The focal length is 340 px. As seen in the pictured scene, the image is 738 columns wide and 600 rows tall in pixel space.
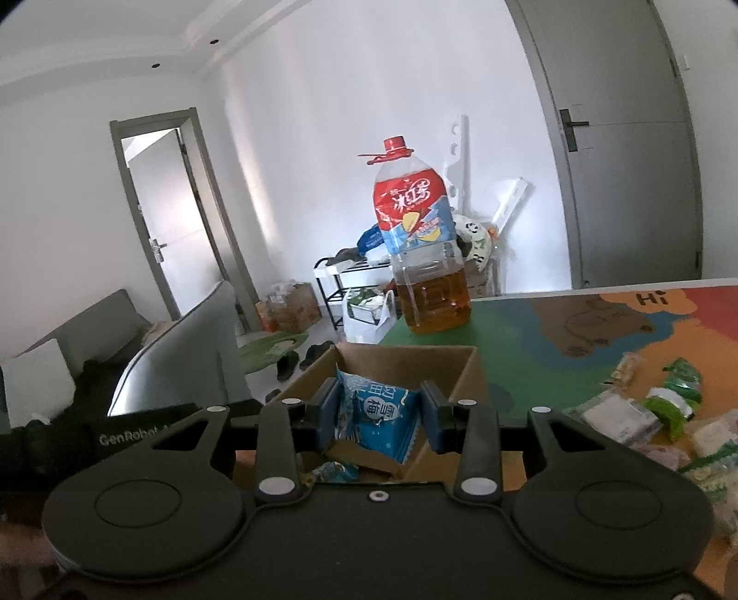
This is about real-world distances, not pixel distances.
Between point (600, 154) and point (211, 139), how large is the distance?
271.1cm

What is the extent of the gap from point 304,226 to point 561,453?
2510 mm

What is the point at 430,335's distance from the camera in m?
0.517

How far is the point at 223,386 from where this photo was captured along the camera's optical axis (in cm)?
54.4

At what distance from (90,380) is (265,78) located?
224.3 centimetres

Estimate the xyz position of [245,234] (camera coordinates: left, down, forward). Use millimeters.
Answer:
(1088, -572, 2614)

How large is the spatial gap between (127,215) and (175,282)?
1055 millimetres

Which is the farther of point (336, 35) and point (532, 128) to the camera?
point (336, 35)

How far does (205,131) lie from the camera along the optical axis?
7.447 ft

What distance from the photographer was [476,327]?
0.500m

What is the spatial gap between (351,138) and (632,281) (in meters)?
1.878

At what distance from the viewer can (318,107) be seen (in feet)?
6.392

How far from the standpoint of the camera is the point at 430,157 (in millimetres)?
1808

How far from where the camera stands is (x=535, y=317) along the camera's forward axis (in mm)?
473

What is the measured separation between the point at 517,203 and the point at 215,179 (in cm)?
221.5

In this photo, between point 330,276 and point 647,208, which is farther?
point 330,276

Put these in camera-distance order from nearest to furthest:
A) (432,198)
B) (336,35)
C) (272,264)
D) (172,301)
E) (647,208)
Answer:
(432,198) < (647,208) < (336,35) < (172,301) < (272,264)

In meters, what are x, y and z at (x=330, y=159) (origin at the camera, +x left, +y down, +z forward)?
(0.320, -0.950, 2.089)

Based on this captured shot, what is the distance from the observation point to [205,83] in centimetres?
219.7

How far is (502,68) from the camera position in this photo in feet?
4.580

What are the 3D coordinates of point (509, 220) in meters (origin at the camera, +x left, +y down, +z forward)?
(-0.718, -0.468, 1.769)

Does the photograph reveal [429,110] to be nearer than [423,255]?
No

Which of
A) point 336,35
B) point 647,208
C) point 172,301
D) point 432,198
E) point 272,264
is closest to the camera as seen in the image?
point 432,198
